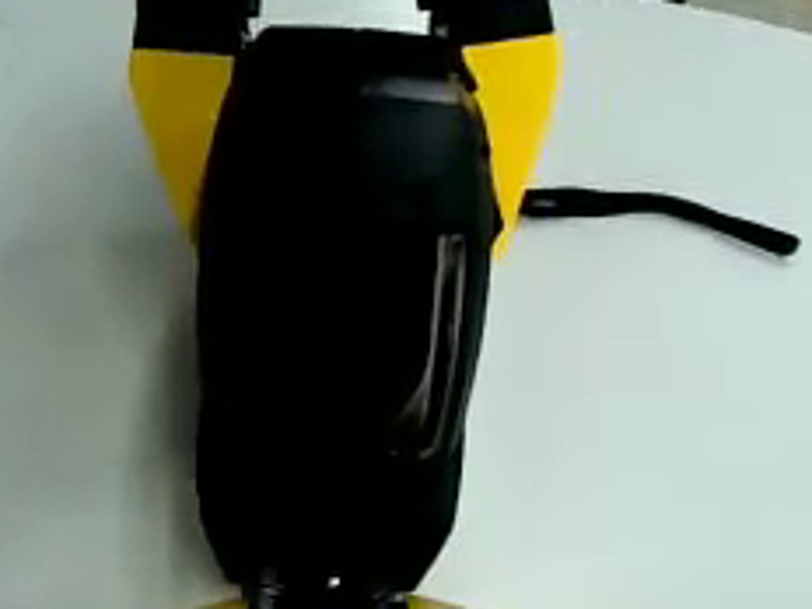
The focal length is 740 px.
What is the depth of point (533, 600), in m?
0.131
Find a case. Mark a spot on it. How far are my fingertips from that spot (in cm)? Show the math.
Where the fingertips would meet: pixel (358, 594), depth: about 12.5 cm
Case: pixel (334, 285), depth: about 10.1 cm
Ahead = object depth - fingertip depth = 10.1 - 12.5 = -2.4 cm
Right of the fingertips: about -0.4 cm
Down from the fingertips: about -5.8 cm
Straight-line distance = sqrt(ahead^2 + right^2 + down^2) = sqrt((-2.4)^2 + (-0.4)^2 + (-5.8)^2) = 6.3 cm
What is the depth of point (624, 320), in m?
0.197
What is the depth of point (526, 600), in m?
0.131
